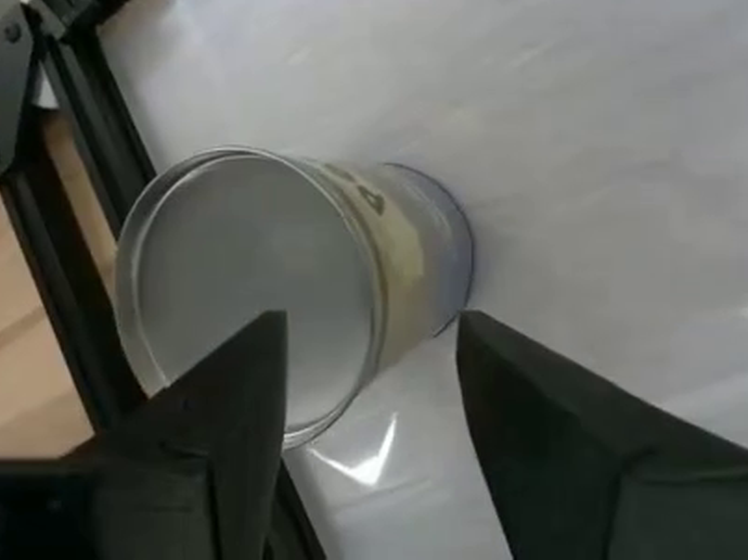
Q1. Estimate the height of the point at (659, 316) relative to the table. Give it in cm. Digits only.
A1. 0.0

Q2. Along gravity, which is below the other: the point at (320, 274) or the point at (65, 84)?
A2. point at (65, 84)

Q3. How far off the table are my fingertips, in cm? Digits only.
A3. 10.3

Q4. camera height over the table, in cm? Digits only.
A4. 20.5

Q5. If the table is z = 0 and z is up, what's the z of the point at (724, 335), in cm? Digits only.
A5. 0.0

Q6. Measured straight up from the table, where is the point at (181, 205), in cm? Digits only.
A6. 9.9

